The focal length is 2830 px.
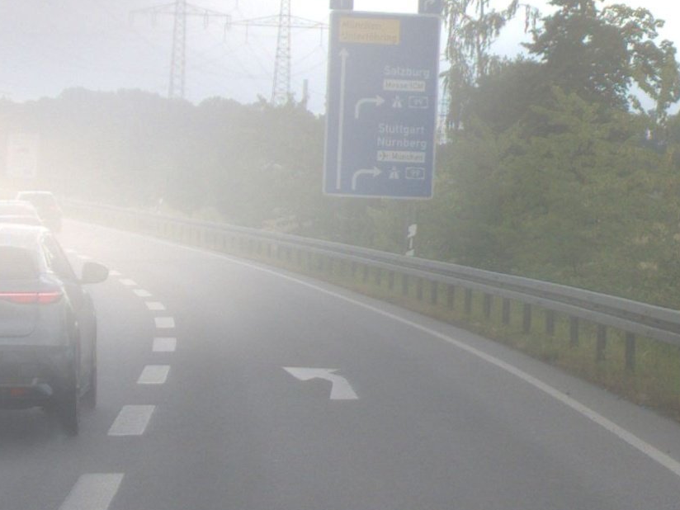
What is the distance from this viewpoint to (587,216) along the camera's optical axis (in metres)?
65.2

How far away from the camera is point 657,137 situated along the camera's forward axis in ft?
216

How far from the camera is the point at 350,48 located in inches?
2774

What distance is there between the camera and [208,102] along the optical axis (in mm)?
70353

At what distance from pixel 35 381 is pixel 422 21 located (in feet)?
173

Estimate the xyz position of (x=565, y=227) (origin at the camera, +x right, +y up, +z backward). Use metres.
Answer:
(5.32, 0.65, -66.81)

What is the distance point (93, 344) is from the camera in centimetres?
1849

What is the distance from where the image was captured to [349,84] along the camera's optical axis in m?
70.3

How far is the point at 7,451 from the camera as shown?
18436mm

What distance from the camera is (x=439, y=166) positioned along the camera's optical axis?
2789 inches

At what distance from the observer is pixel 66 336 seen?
729 inches

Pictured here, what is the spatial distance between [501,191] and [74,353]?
5815 centimetres

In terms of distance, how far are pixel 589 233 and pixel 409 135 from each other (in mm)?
7765

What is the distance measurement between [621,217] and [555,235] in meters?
11.2

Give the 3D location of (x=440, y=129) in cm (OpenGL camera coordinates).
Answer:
(250, 313, -7081)

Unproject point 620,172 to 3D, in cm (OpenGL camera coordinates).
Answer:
(650, 188, -6545)
